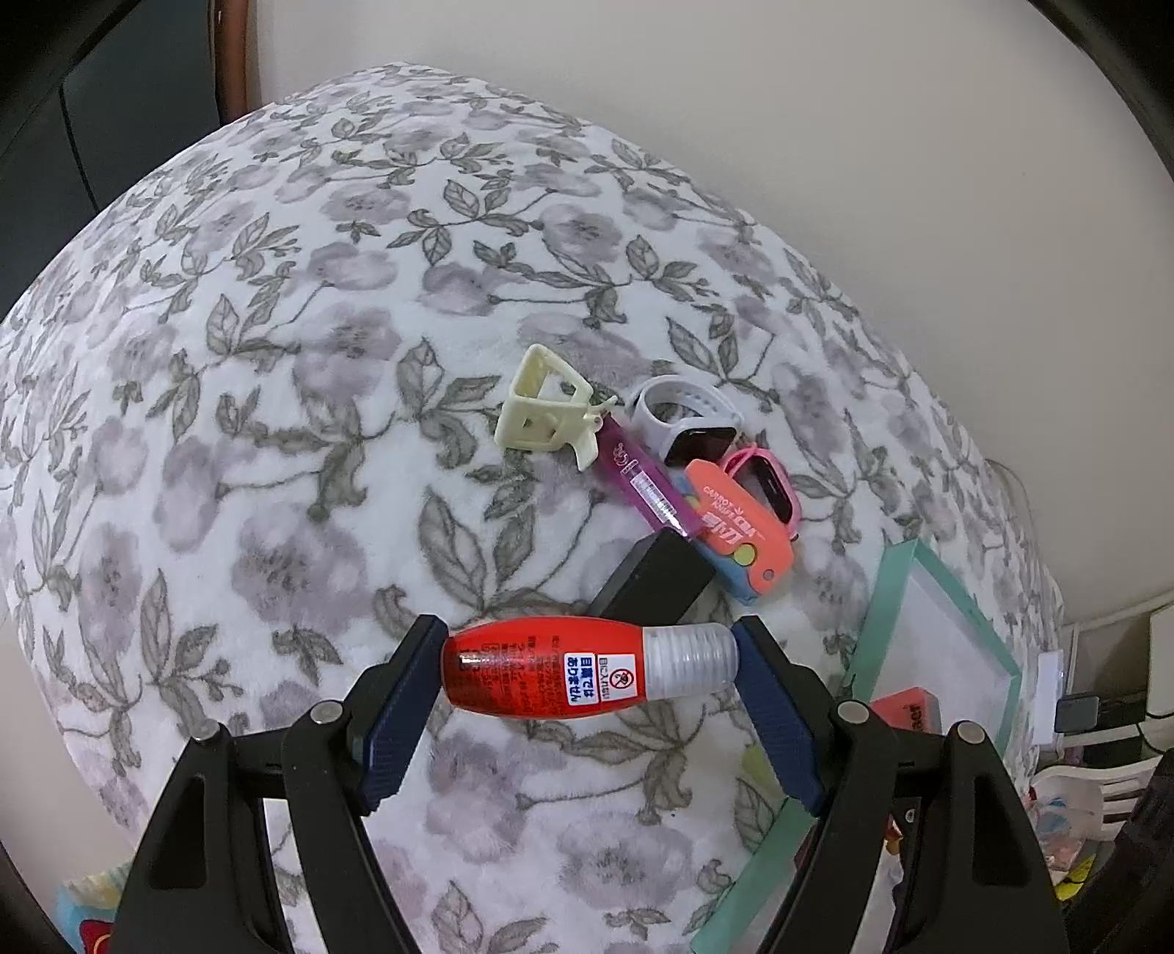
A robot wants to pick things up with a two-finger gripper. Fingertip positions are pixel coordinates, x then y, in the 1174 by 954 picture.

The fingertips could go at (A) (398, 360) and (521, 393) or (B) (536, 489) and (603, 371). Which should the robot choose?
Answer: B

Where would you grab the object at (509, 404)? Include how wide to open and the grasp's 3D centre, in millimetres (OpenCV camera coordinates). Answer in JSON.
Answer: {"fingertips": [[509, 376], [589, 482]], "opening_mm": 66, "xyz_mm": [-18, -37, 210]}

